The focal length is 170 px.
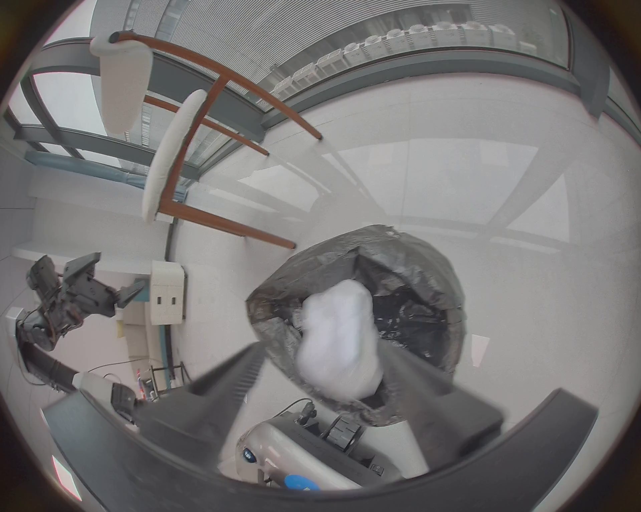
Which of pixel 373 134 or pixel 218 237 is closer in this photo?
pixel 373 134

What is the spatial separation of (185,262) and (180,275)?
17.2 cm

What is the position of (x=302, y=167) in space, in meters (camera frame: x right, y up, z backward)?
(-0.064, 0.339, -0.601)

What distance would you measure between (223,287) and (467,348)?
1046 millimetres

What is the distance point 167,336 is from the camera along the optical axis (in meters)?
1.875

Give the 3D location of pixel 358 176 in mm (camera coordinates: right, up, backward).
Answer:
(110, 232, -456)

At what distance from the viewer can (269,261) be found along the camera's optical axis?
656 mm

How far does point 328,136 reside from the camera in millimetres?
539

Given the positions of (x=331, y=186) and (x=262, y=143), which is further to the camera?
(x=262, y=143)

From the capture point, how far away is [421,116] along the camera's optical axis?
1.131ft

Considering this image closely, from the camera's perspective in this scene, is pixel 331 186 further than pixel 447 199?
Yes

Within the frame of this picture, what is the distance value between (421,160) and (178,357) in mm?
2896

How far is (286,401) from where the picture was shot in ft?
1.724

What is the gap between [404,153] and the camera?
377 mm

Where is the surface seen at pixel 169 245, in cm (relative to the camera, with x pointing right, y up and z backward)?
(-227.4, 18.7, -210.0)

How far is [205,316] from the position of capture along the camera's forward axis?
103.5cm

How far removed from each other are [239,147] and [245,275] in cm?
93.3

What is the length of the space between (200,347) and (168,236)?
6.390 ft

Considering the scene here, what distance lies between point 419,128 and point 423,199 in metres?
0.212

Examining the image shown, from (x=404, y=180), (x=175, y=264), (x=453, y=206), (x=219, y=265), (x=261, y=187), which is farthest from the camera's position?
(x=175, y=264)

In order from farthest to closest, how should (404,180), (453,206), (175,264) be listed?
(175,264), (404,180), (453,206)

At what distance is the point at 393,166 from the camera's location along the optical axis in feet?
1.290

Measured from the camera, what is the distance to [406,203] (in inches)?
14.54
